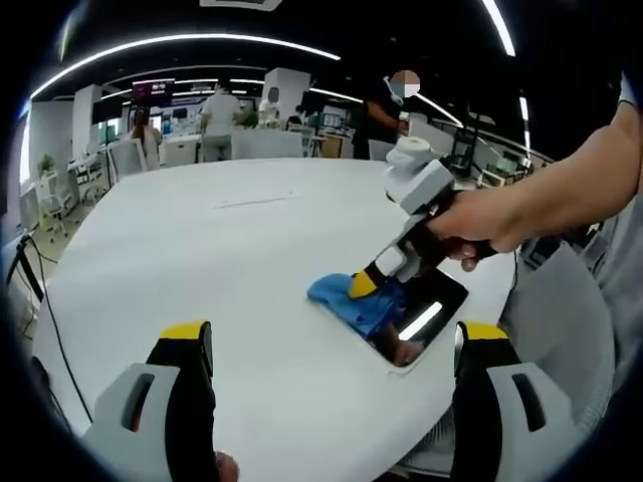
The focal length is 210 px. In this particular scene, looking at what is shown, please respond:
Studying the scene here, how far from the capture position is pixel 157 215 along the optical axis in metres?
0.43

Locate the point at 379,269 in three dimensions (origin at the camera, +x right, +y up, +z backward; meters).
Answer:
(0.053, -0.033, -0.219)

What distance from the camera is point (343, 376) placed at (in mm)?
189

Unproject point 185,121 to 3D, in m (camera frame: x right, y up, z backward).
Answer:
(-3.024, 2.472, -3.217)

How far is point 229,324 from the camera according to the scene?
22.3 centimetres

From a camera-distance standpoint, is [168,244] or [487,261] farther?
[487,261]

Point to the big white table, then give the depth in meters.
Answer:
(221, 251), 0.347 meters

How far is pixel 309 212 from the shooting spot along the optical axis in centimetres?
55.0

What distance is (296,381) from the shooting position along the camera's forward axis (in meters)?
0.18

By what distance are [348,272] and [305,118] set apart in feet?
12.04

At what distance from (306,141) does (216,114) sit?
5.019 feet

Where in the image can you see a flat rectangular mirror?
(426, 320)

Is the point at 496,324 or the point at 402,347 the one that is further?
the point at 496,324

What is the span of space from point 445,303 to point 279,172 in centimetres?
82.0

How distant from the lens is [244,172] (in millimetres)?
856

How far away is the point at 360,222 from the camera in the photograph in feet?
1.75

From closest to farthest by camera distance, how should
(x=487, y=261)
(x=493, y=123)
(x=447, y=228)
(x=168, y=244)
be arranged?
(x=447, y=228) → (x=168, y=244) → (x=487, y=261) → (x=493, y=123)

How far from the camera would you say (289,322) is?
24.4 cm

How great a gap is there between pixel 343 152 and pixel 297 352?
457.9 cm

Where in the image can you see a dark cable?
(55, 324)

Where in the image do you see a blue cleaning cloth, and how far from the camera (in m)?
(352, 301), 0.254 m
